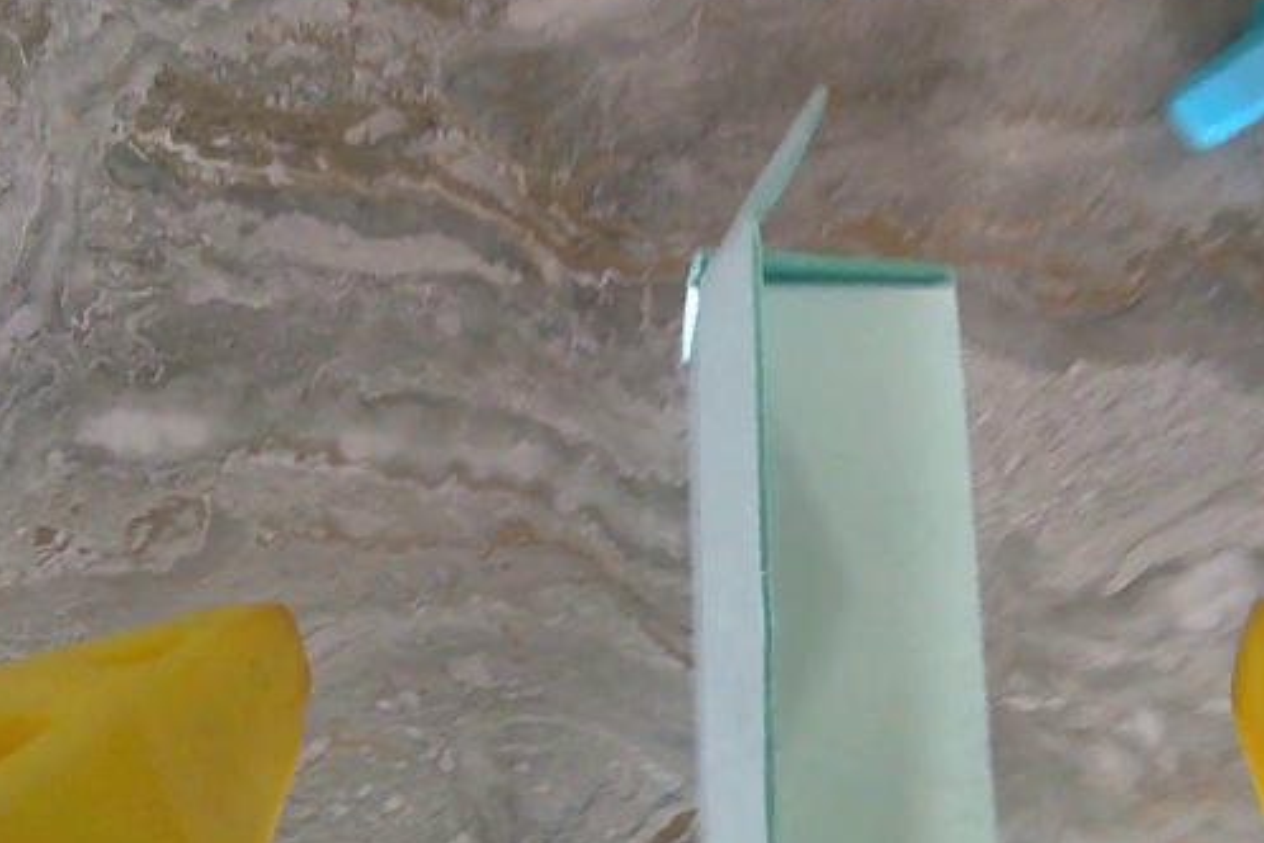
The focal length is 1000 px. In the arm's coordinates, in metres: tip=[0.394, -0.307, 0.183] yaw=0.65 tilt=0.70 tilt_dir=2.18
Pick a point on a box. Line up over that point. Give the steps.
Box: at (856, 542)
Spot straight below the gripper: (753, 620)
Gap right in the image ≈ 0.015 m
Gap up in the image ≈ 0.011 m
Image right, in the arm's axes = (cos(yaw), sin(yaw)) = (cos(0.65), sin(0.65)) = (0.796, 0.605)
Image up, in the arm's axes = (-sin(yaw), cos(yaw)) = (-0.605, 0.796)
Move = gap right * image right + gap up * image up = 0.015 * (0.796, 0.605) + 0.011 * (-0.605, 0.796) = (0.005, 0.018) m
Target = tip + move = (0.394, -0.307) + (0.005, 0.018) = (0.399, -0.289) m
Length of the move = sqrt(0.005^2 + 0.018^2) = 0.019 m
Already lined up (within 0.02 m)? 0.019 < 0.02, so yes
